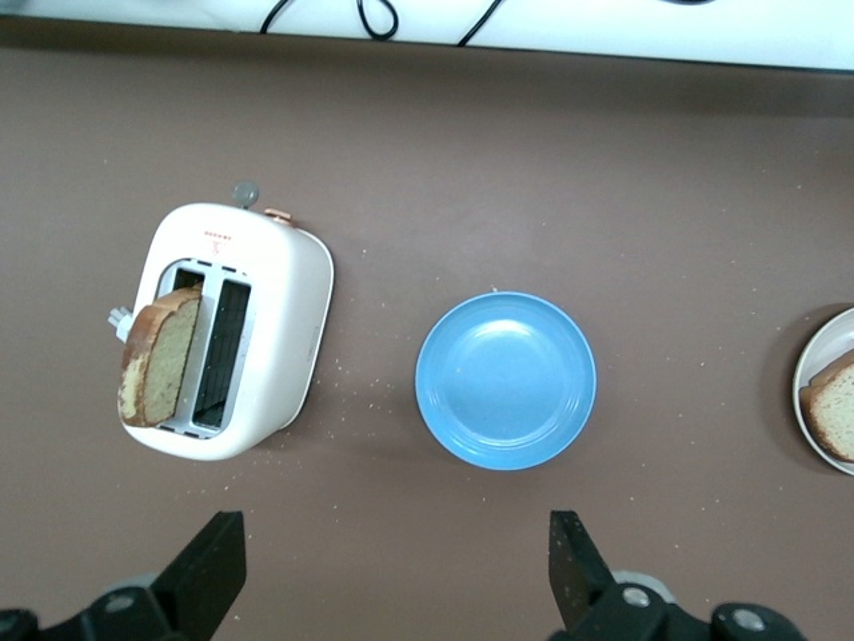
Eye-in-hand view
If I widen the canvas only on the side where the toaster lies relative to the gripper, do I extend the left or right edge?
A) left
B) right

A

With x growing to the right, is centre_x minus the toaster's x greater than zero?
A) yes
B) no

A

